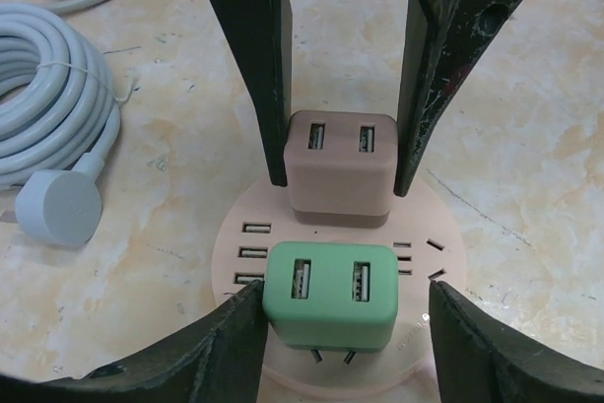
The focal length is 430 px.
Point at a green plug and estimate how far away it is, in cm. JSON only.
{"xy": [330, 293], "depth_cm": 12.5}
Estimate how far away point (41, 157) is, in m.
0.21
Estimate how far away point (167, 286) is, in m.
0.21
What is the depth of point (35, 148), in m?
0.21
